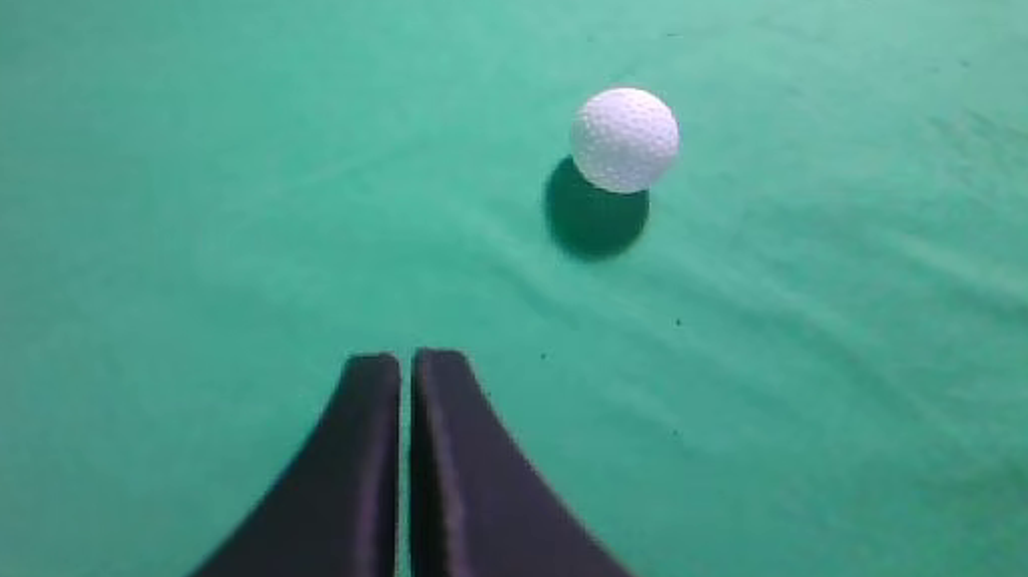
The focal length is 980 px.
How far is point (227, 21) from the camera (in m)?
0.418
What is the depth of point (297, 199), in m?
0.369
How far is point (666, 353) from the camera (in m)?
0.344
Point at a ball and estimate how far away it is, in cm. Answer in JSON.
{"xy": [624, 127], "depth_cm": 34.9}
